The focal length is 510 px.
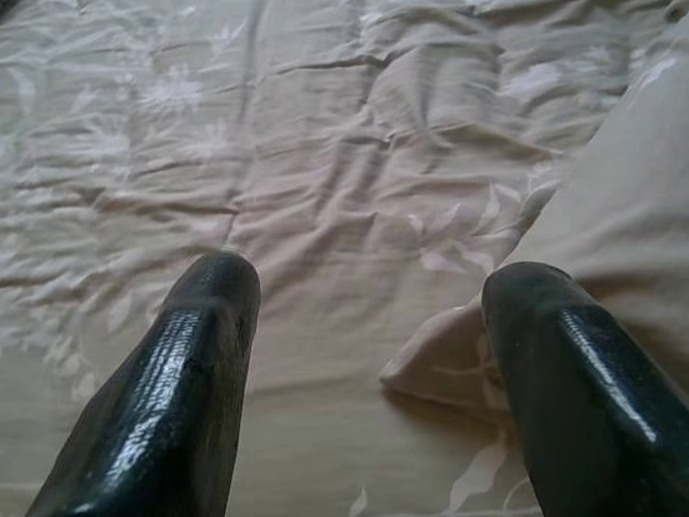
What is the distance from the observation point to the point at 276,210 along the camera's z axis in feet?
1.573

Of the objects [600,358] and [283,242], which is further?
[283,242]

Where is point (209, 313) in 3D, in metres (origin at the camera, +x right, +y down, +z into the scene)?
(-0.020, 0.008, 0.073)

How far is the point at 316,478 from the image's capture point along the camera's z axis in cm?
35.4

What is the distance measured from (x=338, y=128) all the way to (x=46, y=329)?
13.38 inches

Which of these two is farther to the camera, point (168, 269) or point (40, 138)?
point (40, 138)

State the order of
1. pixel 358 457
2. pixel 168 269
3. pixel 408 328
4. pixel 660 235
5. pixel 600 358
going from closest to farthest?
pixel 600 358 < pixel 660 235 < pixel 358 457 < pixel 408 328 < pixel 168 269

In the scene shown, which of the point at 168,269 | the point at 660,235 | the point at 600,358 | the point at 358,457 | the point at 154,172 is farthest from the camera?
the point at 154,172

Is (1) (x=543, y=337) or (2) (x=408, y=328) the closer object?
(1) (x=543, y=337)

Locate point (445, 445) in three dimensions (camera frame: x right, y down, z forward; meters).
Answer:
(0.071, 0.132, 0.355)

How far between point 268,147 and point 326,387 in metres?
0.267

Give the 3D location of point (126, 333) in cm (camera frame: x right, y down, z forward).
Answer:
(-18.9, 6.5, 42.7)

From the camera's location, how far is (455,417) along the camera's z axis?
1.191ft

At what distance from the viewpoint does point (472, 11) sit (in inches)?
23.78

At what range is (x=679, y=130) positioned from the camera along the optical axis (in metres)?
0.353

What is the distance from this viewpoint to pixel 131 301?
0.444 meters

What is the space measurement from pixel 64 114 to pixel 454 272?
49.5 cm

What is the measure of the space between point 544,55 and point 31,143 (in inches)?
23.37

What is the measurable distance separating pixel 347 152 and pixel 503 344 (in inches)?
17.04

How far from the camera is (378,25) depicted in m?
0.609

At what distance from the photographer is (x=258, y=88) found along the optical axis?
0.575 meters

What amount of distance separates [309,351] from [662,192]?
272mm

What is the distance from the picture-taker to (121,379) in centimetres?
6.2
